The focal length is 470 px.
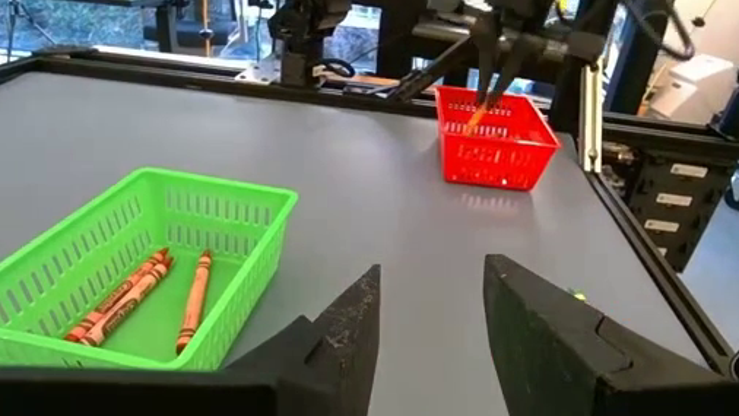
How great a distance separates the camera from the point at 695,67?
8.673 ft

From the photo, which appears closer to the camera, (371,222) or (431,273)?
(431,273)

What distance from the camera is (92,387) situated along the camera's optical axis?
36mm

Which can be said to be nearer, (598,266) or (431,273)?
(431,273)

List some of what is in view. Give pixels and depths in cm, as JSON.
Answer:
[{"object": "red tray", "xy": [498, 146], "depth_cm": 43.5}]

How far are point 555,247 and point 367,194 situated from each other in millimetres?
168

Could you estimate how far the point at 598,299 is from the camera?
0.34m

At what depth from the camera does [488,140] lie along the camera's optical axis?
43.4 cm

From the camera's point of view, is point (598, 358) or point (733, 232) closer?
point (598, 358)

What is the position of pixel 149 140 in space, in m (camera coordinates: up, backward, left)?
(0.069, -0.487, 0.226)

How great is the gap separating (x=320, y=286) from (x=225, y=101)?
377mm

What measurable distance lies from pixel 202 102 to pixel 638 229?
20.08 inches

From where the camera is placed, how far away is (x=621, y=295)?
1.124 feet

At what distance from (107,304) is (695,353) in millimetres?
360

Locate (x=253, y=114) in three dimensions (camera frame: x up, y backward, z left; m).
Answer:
(0.114, -0.577, 0.142)

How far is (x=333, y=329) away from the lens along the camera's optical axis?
0.07 metres

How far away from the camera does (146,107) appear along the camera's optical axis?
0.56 meters

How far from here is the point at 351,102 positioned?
24.68 inches
